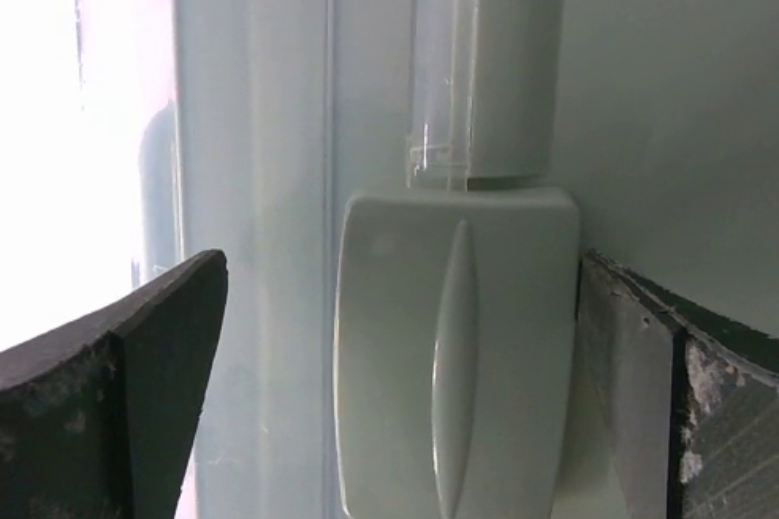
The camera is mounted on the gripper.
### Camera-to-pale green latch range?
5.7 in

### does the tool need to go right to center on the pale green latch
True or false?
true

